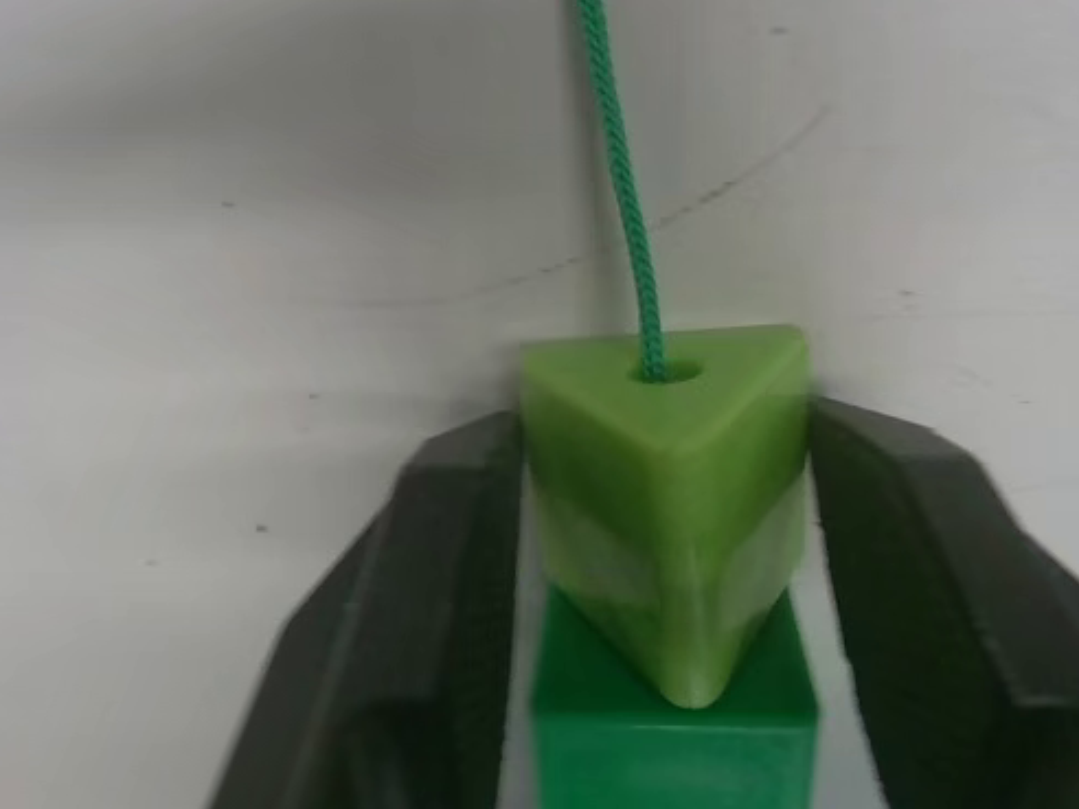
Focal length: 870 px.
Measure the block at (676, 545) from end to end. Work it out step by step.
Physical span ≈ 3.3 cm
Endpoints: (665, 384), (688, 707)
Span in pixels = sqrt((688 - 665)^2 + (707 - 384)^2) = 324 px
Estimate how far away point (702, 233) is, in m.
0.098
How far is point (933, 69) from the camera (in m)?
0.090
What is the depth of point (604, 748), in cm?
8.9
